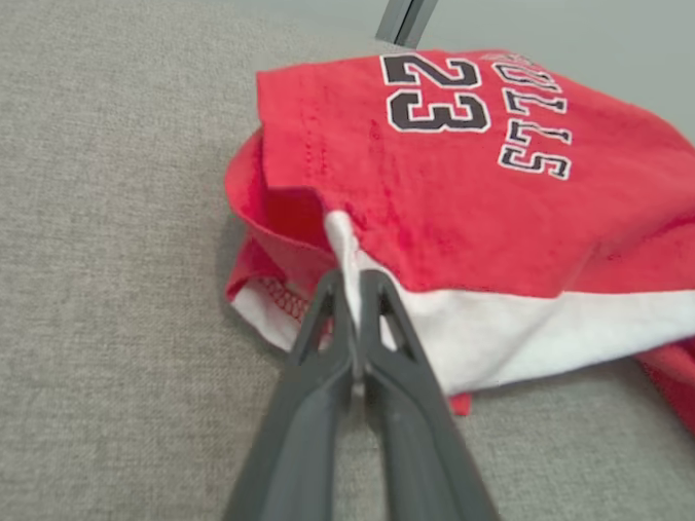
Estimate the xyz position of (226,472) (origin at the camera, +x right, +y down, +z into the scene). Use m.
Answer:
(-0.026, 0.046, 0.115)

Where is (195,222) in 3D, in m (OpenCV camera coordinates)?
(-0.046, -0.012, 0.157)

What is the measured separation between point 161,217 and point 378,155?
68 millimetres

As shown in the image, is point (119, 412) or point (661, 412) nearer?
point (119, 412)

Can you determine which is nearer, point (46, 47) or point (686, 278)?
point (686, 278)

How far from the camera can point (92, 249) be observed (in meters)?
0.138

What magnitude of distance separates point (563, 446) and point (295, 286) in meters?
0.092

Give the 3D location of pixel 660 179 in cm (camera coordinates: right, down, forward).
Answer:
(10.1, -2.6, 15.8)

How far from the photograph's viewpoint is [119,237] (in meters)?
0.144

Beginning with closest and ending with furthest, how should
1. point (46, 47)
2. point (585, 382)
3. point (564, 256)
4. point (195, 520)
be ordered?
1. point (195, 520)
2. point (564, 256)
3. point (585, 382)
4. point (46, 47)

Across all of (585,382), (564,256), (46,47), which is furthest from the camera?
(46,47)

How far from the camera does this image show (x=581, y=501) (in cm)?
14.1

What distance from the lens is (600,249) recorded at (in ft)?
0.463

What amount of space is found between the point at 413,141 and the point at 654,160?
9.0cm

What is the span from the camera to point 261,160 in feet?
0.434

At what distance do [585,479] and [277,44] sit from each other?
242 mm

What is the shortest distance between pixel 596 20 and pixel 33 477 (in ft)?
2.482

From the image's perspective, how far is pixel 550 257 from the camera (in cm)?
13.2

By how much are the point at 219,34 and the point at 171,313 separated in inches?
7.03

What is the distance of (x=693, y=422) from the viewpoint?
163mm

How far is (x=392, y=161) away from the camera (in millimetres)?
137

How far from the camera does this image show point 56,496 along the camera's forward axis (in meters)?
0.102
